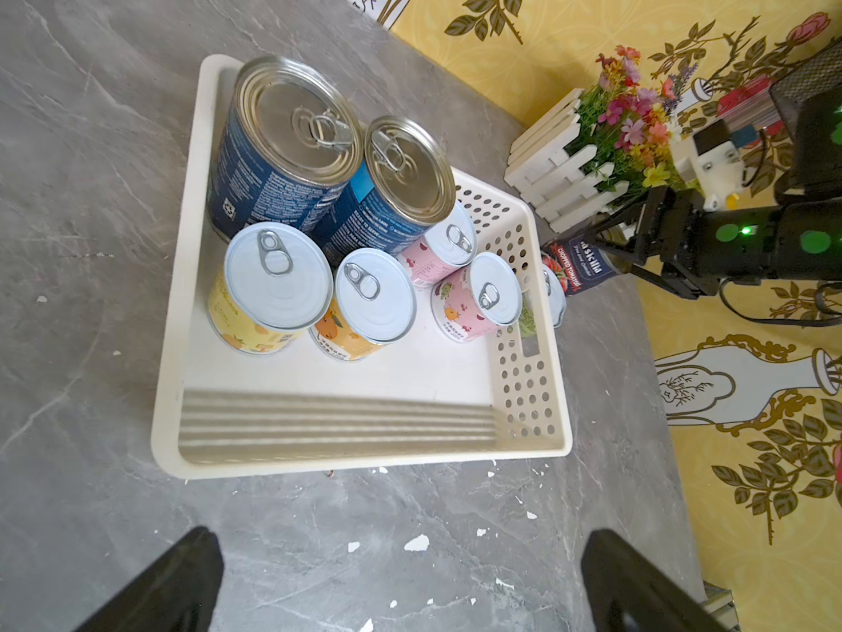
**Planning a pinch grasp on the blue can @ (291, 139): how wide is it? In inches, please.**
3.3

